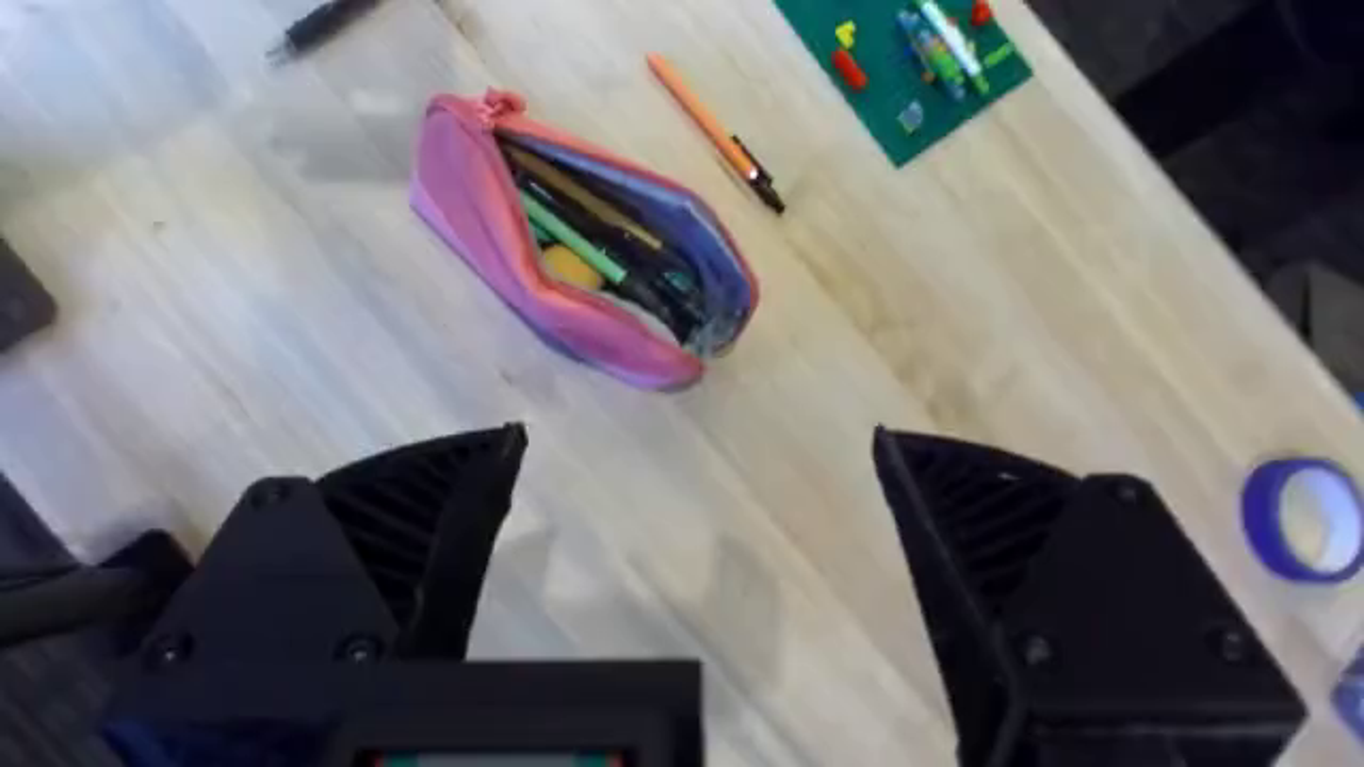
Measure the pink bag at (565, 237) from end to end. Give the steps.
True size ≈ 21.7 cm
Edge pixels: (418, 157), (738, 331)
Size in the image = √((738 - 418)² + (331 - 157)²) = 364 px
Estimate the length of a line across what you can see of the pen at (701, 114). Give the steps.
True size ≈ 14.4 cm
Edge pixels: (650, 54), (783, 209)
Size in the image = √((783 - 650)² + (209 - 54)²) = 204 px
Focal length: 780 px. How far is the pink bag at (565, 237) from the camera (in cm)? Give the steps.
Depth = focal length · true size / size in the image = 780 · 21.7 / 364 = 46.5 cm
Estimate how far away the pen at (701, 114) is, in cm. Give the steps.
Depth = focal length · true size / size in the image = 780 · 14.4 / 204 = 55.1 cm
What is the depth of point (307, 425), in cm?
45.6
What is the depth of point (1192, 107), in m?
1.452
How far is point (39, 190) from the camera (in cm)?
44.3
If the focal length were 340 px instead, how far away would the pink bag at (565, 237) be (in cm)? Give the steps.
Depth = focal length · true size / size in the image = 340 · 21.7 / 364 = 20.3 cm
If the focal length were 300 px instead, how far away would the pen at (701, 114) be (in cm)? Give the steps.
Depth = focal length · true size / size in the image = 300 · 14.4 / 204 = 21.2 cm
